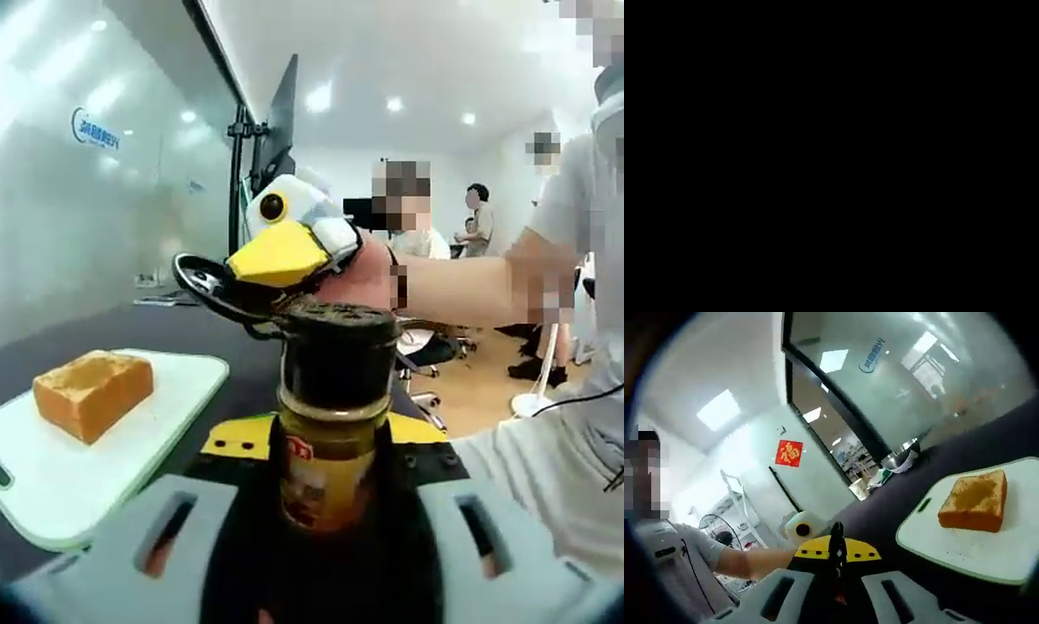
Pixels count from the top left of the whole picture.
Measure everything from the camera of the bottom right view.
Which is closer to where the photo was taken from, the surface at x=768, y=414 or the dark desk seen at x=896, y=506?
dark desk seen at x=896, y=506

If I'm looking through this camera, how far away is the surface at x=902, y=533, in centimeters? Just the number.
22.1

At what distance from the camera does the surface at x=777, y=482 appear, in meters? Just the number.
1.630

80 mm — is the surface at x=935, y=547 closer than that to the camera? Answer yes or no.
No

